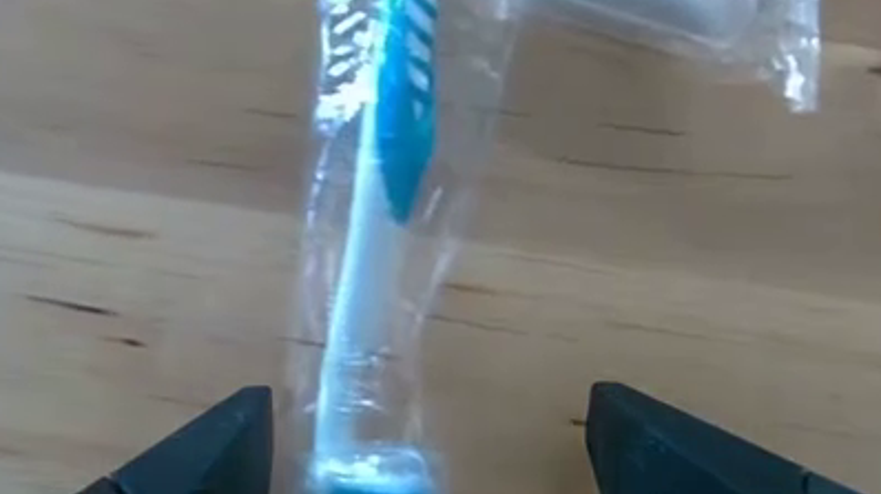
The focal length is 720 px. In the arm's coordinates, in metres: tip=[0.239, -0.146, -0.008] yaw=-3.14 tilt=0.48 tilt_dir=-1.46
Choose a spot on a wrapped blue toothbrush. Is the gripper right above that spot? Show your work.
Wrapped blue toothbrush: pixel (372, 264)
Where the gripper would land: (444, 405)
Gap right in the image ≈ -0.011 m
Gap up in the image ≈ 0.022 m
Image right, in the arm's axes = (cos(yaw), sin(yaw)) = (cos(-3.14), sin(-3.14)) = (-1.000, -0.002)
Image up, in the arm's axes = (-sin(yaw), cos(yaw)) = (0.002, -1.000)
Move = gap right · image right + gap up · image up = -0.011 · (-1.000, -0.002) + 0.022 · (0.002, -1.000) = (0.011, -0.022) m
New position = tip + move = (0.239, -0.146) + (0.011, -0.022) = (0.250, -0.168) m
Length of the move = √(0.011² + (-0.022)²) = 0.025 m
Lined up (within 0.02 m)? 0.025 ≥ 0.02, so no
